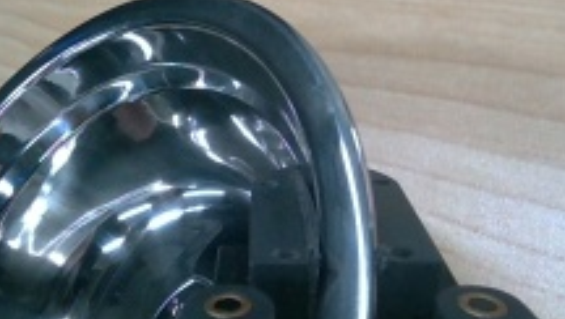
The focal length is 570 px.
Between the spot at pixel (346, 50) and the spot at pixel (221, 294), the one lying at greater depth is the spot at pixel (346, 50).
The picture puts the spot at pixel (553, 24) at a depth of 133 mm.
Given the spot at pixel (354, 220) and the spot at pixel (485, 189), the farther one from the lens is the spot at pixel (485, 189).
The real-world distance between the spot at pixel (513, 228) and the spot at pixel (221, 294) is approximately 70 mm.
